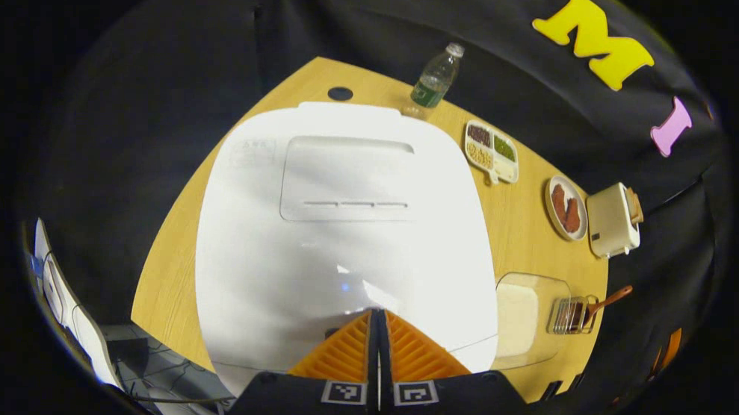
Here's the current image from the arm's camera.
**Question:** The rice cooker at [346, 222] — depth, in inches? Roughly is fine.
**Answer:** ~6 in

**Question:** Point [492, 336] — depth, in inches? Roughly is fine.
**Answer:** ~5 in

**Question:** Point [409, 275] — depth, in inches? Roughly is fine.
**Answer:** ~6 in

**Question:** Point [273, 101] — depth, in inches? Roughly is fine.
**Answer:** ~15 in

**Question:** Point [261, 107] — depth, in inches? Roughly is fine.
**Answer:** ~15 in

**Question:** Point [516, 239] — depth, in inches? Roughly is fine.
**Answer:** ~15 in

